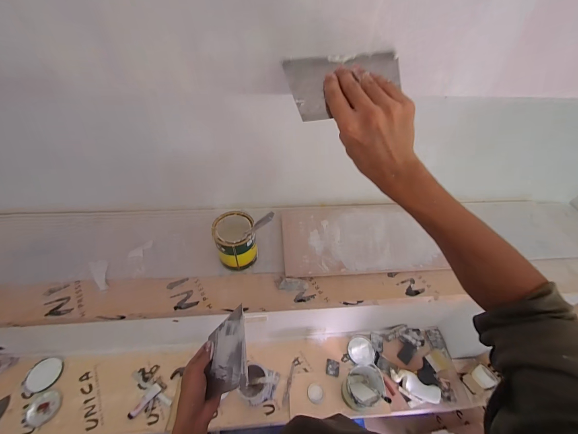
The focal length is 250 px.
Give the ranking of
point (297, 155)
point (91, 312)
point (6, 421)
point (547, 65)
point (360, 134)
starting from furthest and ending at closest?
point (6, 421) > point (297, 155) > point (91, 312) > point (547, 65) > point (360, 134)

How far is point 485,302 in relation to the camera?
1.028 feet

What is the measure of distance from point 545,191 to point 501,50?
0.946 meters

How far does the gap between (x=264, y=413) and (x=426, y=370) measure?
99.1 cm

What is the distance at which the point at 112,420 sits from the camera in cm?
129.8

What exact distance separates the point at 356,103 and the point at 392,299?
1.883 feet

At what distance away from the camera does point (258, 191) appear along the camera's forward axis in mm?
819

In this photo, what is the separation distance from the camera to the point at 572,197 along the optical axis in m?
0.915

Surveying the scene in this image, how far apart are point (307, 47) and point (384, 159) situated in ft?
0.550

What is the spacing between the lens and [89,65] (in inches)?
24.72

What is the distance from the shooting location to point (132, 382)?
1420mm

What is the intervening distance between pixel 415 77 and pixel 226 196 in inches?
24.07

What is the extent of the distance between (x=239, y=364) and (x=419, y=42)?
1.725 feet

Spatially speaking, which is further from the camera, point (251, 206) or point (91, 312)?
point (251, 206)

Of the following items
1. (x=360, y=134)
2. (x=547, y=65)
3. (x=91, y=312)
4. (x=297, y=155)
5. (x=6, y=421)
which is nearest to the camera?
(x=360, y=134)

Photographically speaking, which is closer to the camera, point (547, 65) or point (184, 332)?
point (547, 65)

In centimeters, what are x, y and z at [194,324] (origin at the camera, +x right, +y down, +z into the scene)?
(-61.7, 70.1, 163.6)

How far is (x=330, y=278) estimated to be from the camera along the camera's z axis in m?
0.694

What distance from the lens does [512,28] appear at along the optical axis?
31.0 centimetres

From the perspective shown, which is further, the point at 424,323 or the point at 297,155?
the point at 424,323

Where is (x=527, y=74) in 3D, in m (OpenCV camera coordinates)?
(0.334, -0.199, 0.351)

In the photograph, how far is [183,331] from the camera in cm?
161.2

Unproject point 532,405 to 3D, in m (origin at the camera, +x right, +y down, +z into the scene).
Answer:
(0.222, 0.171, 0.228)
